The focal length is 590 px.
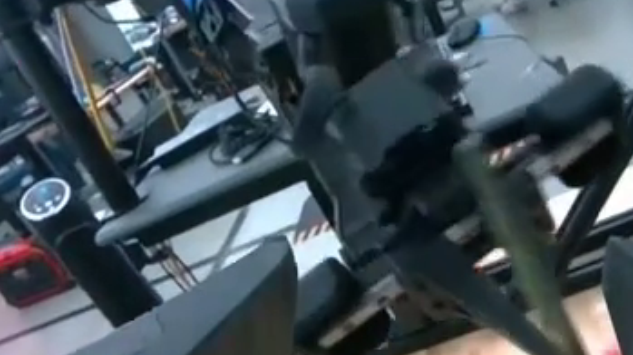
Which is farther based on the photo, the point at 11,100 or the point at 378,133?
the point at 11,100

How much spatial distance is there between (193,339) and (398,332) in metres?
0.57

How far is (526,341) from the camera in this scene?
223 mm

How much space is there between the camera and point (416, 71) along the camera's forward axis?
0.23 meters

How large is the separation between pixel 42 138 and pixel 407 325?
3.91 meters

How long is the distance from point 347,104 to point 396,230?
0.06m

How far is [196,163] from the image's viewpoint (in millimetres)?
1070

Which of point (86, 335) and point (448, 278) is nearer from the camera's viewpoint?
point (448, 278)

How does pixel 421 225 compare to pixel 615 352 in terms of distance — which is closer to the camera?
pixel 421 225

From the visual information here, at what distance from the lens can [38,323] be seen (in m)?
3.68

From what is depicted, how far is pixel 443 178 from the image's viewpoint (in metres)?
0.24

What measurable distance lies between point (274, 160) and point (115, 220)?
12.03 inches

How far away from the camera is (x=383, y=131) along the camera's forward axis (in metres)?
0.23

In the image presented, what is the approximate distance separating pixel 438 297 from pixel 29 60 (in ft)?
2.90

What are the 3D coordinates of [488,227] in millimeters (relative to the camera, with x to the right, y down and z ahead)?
(74, 21, 244)

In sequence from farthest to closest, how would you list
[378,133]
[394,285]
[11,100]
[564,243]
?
1. [11,100]
2. [564,243]
3. [394,285]
4. [378,133]

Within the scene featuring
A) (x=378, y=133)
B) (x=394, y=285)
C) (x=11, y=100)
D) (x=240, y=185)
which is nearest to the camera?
(x=378, y=133)

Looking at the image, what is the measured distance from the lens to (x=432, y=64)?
0.751 ft

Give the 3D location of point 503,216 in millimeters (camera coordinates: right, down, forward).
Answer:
(74, 16, 224)

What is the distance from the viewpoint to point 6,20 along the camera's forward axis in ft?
3.04

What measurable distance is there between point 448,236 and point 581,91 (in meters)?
0.09

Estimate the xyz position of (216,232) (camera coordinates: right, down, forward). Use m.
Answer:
(-0.540, 0.308, 3.415)

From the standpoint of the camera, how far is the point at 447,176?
0.797ft
